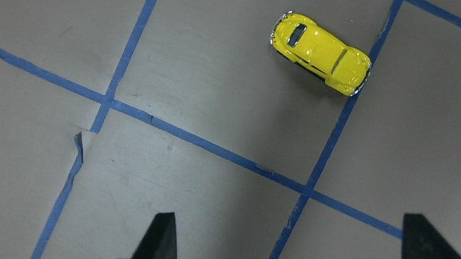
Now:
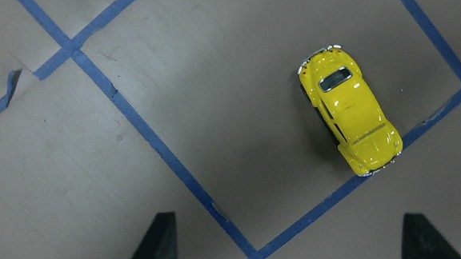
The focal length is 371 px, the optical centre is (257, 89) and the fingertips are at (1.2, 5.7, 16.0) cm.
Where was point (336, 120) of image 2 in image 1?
[311, 62]
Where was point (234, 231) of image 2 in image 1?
[282, 178]
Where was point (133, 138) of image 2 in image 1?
[179, 145]
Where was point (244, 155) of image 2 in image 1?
[262, 120]
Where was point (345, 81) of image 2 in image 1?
[304, 32]
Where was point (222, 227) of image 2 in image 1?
[272, 179]
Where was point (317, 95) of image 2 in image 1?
[291, 52]
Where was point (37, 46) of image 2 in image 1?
[84, 111]
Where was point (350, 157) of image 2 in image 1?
[336, 85]
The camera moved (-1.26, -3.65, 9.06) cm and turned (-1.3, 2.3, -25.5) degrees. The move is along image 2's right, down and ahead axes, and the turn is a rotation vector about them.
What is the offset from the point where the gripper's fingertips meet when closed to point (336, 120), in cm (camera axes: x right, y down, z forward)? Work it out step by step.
Same point in image 1: (311, 62)
Lens distortion: small
Corrected for the turn = (311, 62) rotated by (1.3, -2.3, 25.5) degrees = (305, 77)
Parallax in y = 77 - 120 = -43 px
Pixels from centre = 77 - 89 = -12 px
Depth = (focal length * move down - pixels from centre * move ahead) / parallax = (371 * (-3.65) - (-12) * 9.06) / (-43) = (-1354.15 - (-108.72)) / (-43) = -1245.43 / (-43) = 29.0 cm
Right of the camera = (x - centre x) * depth / focal length = (336 - 257) * 29.0 / 371 = 6.2 cm
Down from the camera = (y - centre y) * depth / focal length = (120 - 89) * 29.0 / 371 = 2.4 cm
From the fingertips = (right, down, depth) - fingertips = (6.2, 2.4, 29.0) - (1.2, 5.7, 16.0) = (5.0, -3.3, 13.0) cm
If I closed now, would that point be between the fingertips? no
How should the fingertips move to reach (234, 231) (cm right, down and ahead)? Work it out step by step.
Same point in image 1: (282, 178)
Lens distortion: small
Corrected for the turn = (282, 178) rotated by (1.3, -2.3, 25.5) degrees = (229, 168)
Parallax in y = 168 - 231 = -63 px
Pixels from centre = 168 - 89 = 79 px
Depth = (focal length * move down - pixels from centre * move ahead) / parallax = (371 * (-3.65) - 79 * 9.06) / (-63) = (-1354.15 - 715.74) / (-63) = -2069.89 / (-63) = 32.9 cm
Right of the camera = (x - centre x) * depth / focal length = (234 - 257) * 32.9 / 371 = -2.0 cm
Down from the camera = (y - centre y) * depth / focal length = (231 - 89) * 32.9 / 371 = 12.6 cm
From the fingertips = (right, down, depth) - fingertips = (-2.0, 12.6, 32.9) - (1.2, 5.7, 16.0) = (-3.2, 6.9, 16.9) cm
If I closed now, would that point be between the fingertips? no
